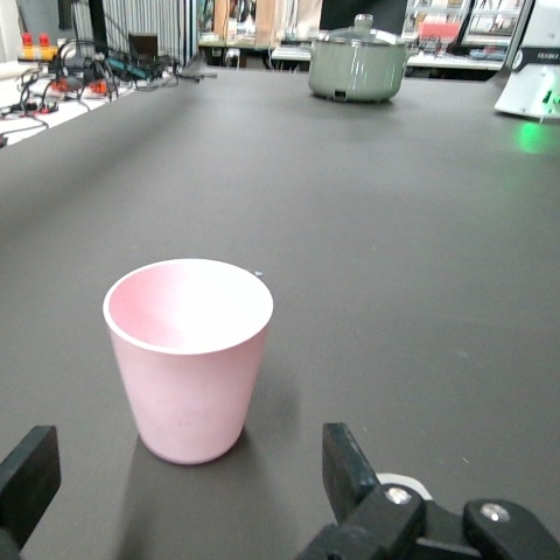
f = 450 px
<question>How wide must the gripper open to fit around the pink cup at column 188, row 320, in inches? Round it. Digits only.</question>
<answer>3</answer>
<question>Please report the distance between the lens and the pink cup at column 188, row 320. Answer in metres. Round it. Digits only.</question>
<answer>0.24</answer>
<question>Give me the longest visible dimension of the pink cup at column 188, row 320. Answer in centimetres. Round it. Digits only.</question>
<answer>10</answer>
